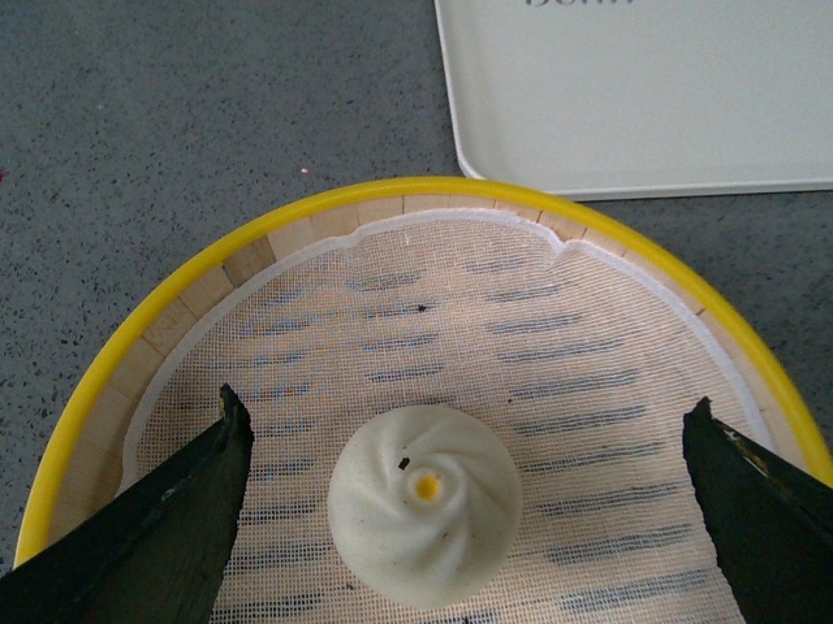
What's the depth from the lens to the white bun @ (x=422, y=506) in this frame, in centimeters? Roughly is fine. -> 14 centimeters
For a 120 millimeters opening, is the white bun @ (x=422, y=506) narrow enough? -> yes
